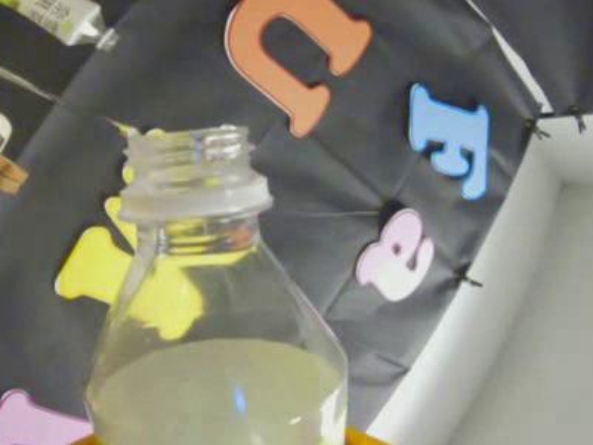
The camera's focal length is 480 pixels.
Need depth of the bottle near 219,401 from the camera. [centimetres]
9.2 cm
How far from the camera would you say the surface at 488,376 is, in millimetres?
1941 mm
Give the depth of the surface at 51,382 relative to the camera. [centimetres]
76.1 cm
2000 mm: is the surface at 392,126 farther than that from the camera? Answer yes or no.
no
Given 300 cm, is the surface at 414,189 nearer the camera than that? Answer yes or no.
yes
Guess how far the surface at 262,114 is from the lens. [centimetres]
88.3 cm
